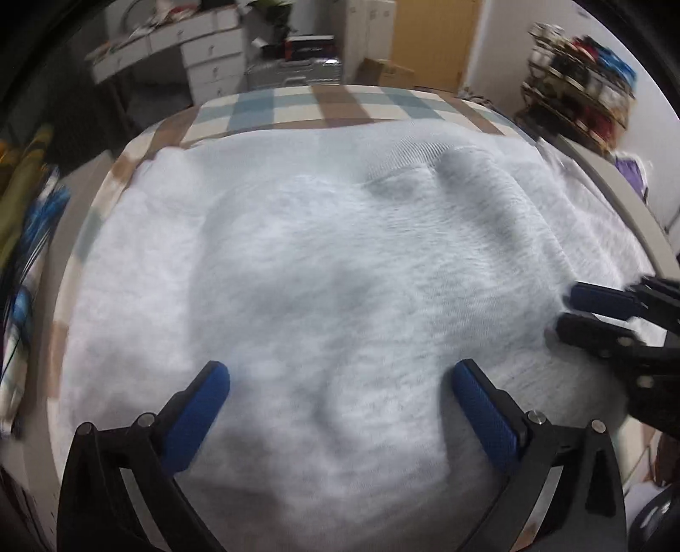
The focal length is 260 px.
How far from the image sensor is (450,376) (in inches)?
4.54

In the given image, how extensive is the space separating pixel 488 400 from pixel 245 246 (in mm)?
148

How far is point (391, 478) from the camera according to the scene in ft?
0.301

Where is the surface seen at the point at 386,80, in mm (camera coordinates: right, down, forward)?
(228, -1023, 952)

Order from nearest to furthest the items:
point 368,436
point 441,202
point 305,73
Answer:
point 368,436 → point 441,202 → point 305,73

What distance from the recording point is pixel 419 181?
0.574 feet

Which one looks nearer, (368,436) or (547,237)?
(368,436)

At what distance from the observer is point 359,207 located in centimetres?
17.0

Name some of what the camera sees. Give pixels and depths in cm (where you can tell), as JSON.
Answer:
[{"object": "large light grey sweatshirt", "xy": [340, 234]}, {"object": "silver case", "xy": [294, 71], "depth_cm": 91.6}, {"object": "cardboard box", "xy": [382, 71], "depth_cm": 91.1}, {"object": "loaded rack", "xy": [582, 88]}]

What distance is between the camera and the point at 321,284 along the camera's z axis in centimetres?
13.6

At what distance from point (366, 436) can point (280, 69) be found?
1400mm

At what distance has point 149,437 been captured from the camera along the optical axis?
0.188 feet

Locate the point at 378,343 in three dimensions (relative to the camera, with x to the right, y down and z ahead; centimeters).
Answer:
(1.8, 2.4, 11.9)

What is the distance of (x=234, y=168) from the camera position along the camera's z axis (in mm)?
188

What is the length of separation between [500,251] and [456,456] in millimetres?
125

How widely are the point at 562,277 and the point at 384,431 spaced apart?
0.155m

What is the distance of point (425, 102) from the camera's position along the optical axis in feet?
1.231
